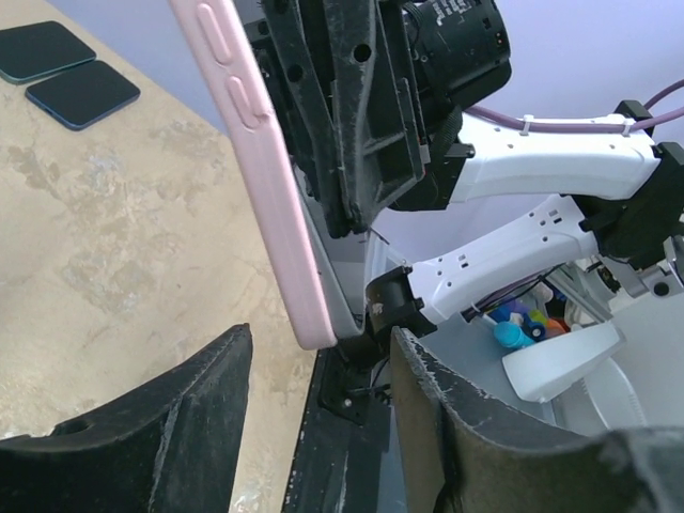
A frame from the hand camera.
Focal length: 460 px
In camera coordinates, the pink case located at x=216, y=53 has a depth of 3.7 inches.
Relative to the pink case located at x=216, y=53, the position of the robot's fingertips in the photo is lower.
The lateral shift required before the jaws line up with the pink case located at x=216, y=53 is 0.7 inches left.
